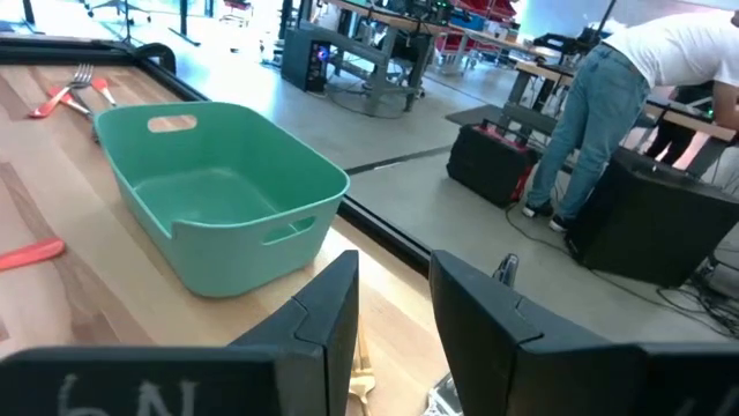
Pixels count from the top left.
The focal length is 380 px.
To hide the green tray at (232, 191), which half of the photo should you cover, the left or right? Left
If you cut the photo in half but wanted to keep the green tray at (232, 191), which half would you keep, right or left? Left
